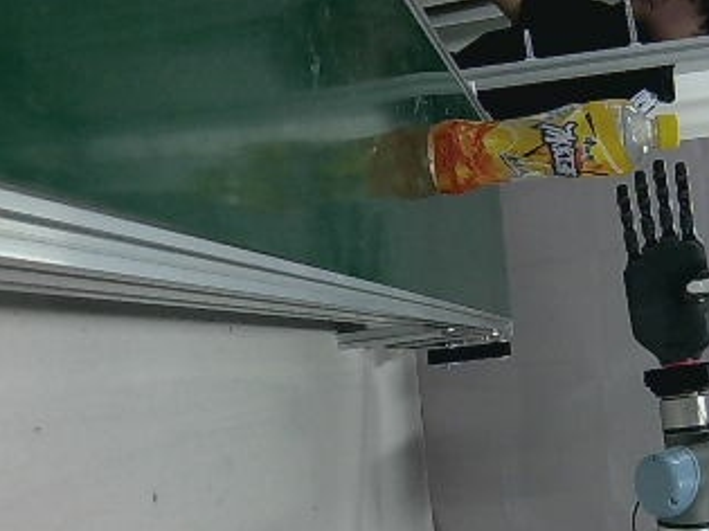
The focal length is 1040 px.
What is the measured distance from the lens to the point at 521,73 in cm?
167.3

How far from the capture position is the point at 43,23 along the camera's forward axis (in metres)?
0.318

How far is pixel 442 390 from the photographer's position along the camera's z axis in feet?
5.574

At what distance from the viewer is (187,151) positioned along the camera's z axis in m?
0.409

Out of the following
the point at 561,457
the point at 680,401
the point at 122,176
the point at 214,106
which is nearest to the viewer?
the point at 122,176

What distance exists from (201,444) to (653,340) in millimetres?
663

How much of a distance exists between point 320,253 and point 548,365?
3.744 ft

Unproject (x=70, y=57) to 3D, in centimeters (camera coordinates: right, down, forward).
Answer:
(-8.3, -6.1, 33.2)

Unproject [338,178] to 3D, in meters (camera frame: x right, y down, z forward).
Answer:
(-0.008, -0.050, 0.619)

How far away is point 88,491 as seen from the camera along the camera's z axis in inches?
27.42

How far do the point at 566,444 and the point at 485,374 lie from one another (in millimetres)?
174

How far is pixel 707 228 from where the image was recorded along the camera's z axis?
160.7 centimetres

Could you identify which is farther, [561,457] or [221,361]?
[561,457]

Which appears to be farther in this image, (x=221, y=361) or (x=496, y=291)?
(x=496, y=291)

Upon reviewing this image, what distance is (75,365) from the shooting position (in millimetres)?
704

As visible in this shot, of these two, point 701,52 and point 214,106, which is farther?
point 701,52

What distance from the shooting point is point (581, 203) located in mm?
1649

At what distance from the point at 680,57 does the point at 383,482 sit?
32.39 inches

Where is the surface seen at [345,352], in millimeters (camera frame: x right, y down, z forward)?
(-11, 109, 1316)

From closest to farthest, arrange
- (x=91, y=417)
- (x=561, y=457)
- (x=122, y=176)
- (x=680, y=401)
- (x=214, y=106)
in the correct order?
(x=122, y=176) → (x=214, y=106) → (x=91, y=417) → (x=680, y=401) → (x=561, y=457)

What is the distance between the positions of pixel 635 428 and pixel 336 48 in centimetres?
112.2

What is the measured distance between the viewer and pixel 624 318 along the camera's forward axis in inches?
63.60

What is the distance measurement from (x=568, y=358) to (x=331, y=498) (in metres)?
0.591
